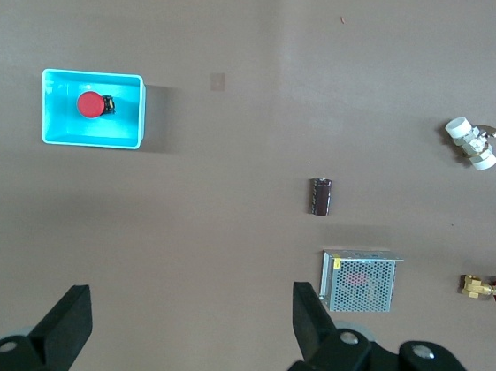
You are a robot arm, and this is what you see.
Question: For alignment with the red button @ (90, 102), how should the TCP move across and up or down in its own frame (cm)?
Answer: left by 17.1 cm / up by 12.1 cm

Question: Suppose you drive the end effector forward by 80 cm. Would you still come up short of the red button @ (90, 102)? Yes or no?
Answer: no

